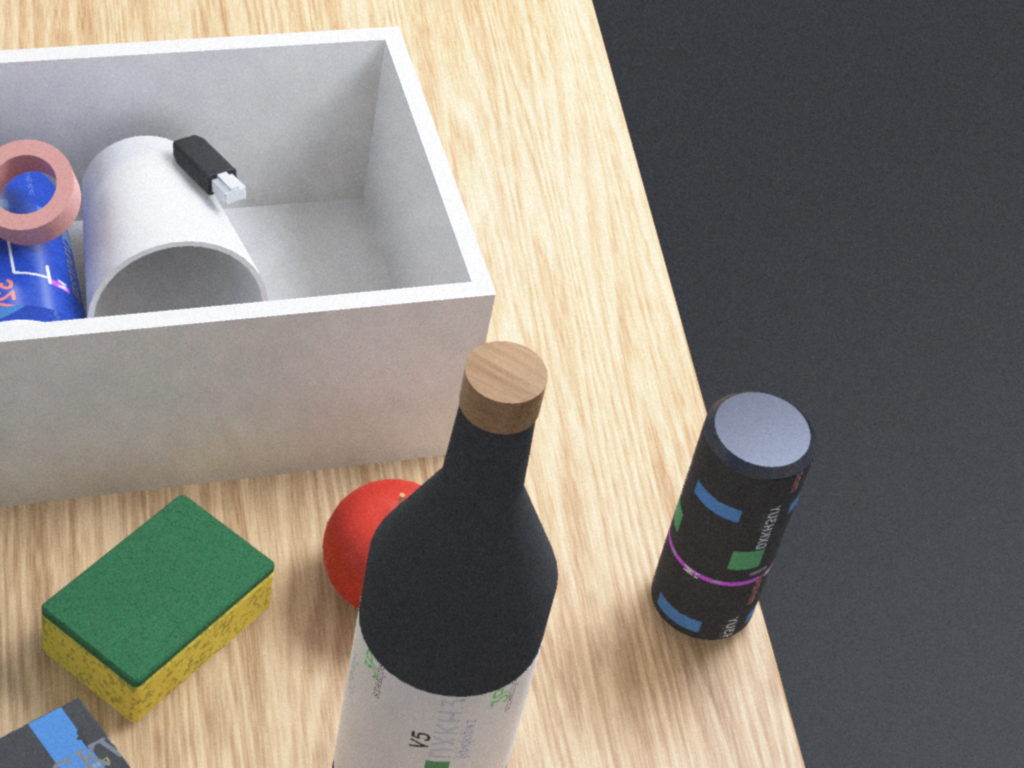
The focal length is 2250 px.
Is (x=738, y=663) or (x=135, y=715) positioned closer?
(x=135, y=715)

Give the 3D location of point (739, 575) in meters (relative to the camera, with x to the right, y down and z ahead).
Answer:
(0.109, 0.091, 1.071)

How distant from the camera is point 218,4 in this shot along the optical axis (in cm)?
138.3

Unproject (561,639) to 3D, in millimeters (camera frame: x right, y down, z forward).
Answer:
(24, 125, 1102)

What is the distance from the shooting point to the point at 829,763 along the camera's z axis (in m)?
2.129

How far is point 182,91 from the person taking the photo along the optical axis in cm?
118.7

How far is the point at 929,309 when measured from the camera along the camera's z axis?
2.565m

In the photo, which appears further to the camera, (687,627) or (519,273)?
(519,273)

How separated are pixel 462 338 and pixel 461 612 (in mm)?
269

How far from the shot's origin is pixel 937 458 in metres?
2.412

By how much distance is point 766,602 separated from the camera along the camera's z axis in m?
2.246

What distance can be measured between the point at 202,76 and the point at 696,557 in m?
0.368

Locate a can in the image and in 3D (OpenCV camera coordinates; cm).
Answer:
[732, 514], at (10.2, 6.0, 103.8)

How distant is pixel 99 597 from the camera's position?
1.034 m

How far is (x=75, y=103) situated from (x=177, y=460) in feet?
0.669

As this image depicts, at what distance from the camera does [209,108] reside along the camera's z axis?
3.942 feet

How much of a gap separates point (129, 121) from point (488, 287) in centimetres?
23.9

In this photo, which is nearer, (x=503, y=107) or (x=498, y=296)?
(x=498, y=296)
